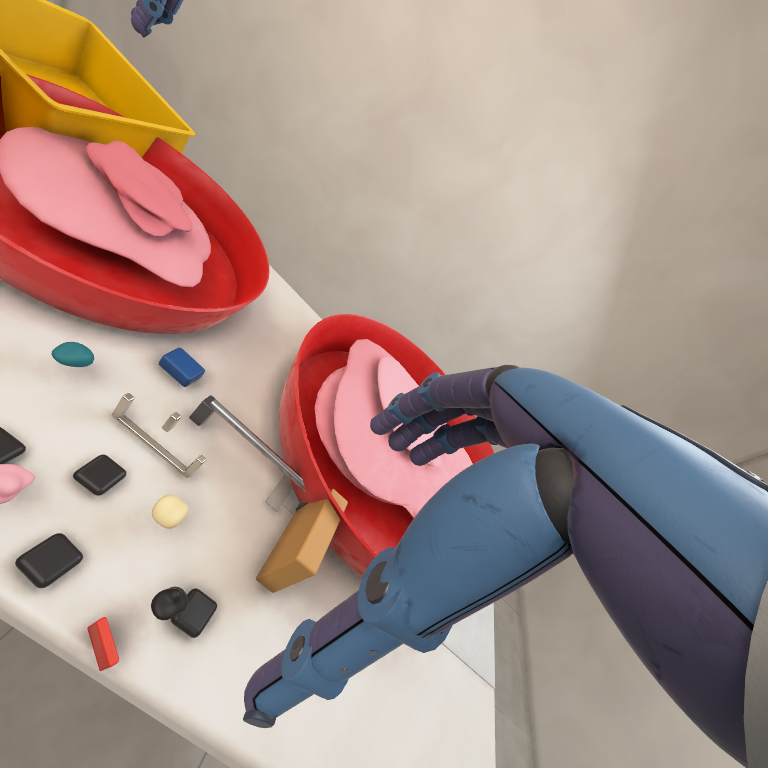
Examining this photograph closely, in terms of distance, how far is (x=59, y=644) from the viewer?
1.236 ft

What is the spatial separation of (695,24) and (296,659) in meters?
2.24

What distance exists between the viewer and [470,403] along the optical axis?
5.94 inches

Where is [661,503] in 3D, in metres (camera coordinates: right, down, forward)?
(0.048, 0.021, 0.059)

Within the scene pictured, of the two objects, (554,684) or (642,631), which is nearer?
(642,631)

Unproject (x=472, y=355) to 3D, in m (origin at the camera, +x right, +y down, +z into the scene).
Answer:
(0.556, -0.179, 2.148)

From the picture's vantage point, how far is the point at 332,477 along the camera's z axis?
761 millimetres

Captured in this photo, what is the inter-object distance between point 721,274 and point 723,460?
2272mm

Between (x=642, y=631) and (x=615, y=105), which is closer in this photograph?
(x=642, y=631)

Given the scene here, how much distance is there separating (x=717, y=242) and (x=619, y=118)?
0.73 metres

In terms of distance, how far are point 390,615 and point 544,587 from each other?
9.250 ft

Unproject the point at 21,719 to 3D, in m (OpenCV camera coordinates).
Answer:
(-0.812, 0.752, 0.766)

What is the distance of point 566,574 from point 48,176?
2954 millimetres

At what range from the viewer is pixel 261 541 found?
584mm

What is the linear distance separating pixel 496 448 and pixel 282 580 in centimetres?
213.8

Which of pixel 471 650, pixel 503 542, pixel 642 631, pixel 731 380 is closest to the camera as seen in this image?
pixel 642 631

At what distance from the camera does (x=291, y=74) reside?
1.70m

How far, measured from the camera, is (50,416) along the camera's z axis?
0.47 meters

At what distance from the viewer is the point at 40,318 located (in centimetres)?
53.1

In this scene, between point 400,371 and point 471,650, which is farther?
point 400,371

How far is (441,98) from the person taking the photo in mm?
1595

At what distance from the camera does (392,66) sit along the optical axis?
158.5 centimetres

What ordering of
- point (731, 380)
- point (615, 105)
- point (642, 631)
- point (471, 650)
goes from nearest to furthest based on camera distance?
1. point (642, 631)
2. point (471, 650)
3. point (615, 105)
4. point (731, 380)
